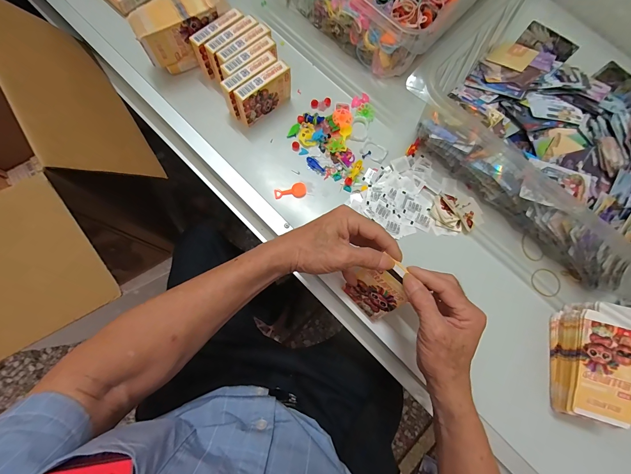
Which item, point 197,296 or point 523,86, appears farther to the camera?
point 523,86

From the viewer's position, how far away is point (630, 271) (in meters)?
0.423

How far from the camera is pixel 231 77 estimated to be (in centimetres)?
42.1

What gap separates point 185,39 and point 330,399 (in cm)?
62.2

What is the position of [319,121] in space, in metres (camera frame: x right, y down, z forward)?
(0.006, -0.191, 0.478)

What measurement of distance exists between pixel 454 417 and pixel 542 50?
0.607 meters

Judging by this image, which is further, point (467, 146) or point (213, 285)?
point (467, 146)

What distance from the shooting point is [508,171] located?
41.7cm

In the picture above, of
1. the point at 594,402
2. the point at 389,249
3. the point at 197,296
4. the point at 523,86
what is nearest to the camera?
the point at 197,296

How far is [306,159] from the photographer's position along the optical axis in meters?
0.470

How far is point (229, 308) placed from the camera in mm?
312

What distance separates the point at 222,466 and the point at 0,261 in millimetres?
467

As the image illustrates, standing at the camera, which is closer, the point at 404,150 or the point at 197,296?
the point at 197,296

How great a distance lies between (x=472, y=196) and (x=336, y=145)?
0.235 metres

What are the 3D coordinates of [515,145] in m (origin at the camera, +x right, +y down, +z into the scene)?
(0.303, -0.139, 0.438)

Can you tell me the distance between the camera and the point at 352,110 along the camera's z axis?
499 mm

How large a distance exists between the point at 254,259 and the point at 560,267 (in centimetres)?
47.3

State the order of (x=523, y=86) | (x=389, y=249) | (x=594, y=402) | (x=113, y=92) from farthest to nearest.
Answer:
(x=113, y=92) > (x=523, y=86) > (x=594, y=402) > (x=389, y=249)

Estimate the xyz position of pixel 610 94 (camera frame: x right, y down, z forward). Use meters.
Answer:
(0.490, -0.236, 0.479)

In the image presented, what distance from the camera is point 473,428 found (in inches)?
11.54

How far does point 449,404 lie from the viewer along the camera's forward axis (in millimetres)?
297

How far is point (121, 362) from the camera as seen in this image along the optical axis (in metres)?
0.263

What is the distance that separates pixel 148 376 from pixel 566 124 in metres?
0.651
